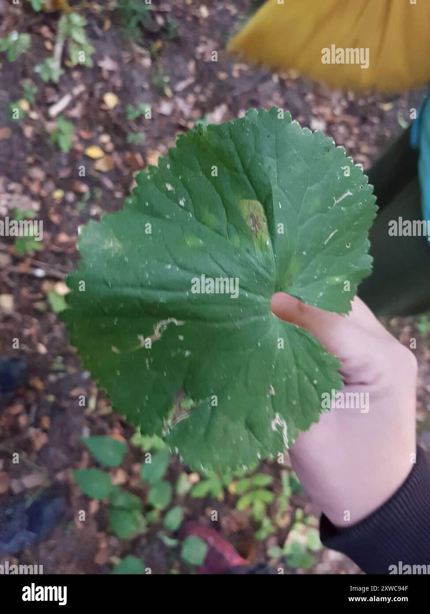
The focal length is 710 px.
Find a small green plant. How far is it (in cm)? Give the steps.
Location: (105, 488)
Edge pixels: (91, 437), (132, 536)
Size in pixels = √((132 − 91)² + (536 − 437)²) = 107 px
True size ≈ 15.5 cm
Distance = focal length × true size / size in pixels = 710 × 15.5 / 107 = 102.9 cm
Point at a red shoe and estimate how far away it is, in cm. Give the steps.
Location: (214, 550)
Edge pixels: (186, 524), (237, 566)
Size in pixels = √((237 − 186)² + (566 − 524)²) = 66 px
True size ≈ 10.0 cm
Distance = focal length × true size / size in pixels = 710 × 10.0 / 66 = 107.6 cm
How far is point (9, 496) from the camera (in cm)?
102.7
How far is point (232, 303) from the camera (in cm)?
67.2
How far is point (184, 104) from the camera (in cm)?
120.6
